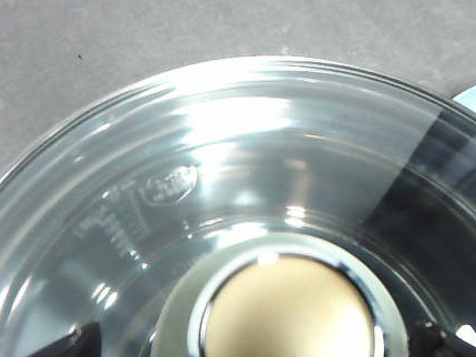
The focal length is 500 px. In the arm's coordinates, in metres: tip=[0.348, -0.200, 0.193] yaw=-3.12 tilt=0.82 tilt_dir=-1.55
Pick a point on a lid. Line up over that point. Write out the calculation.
Lid: at (332, 197)
Where the gripper would land: (258, 336)
Error right in the picture ≈ 0.032 m
Error up in the picture ≈ 0.072 m
Picture right, in the arm's axes = (cos(yaw), sin(yaw)) = (cos(-3.12), sin(-3.12)) = (-1.000, -0.022)
Picture up, in the arm's axes = (-sin(yaw), cos(yaw)) = (0.022, -1.000)
Move = error right × picture right + error up × picture up = 0.032 × (-1.000, -0.022) + 0.072 × (0.022, -1.000) = (-0.030, -0.073) m
Target = tip + move = (0.348, -0.200) + (-0.030, -0.073) = (0.318, -0.273) m
Distance to move = √((-0.030)² + (-0.073)²) = 0.079 m
Lined up before the move (within 0.02 m)? 0.079 ≥ 0.02, so no
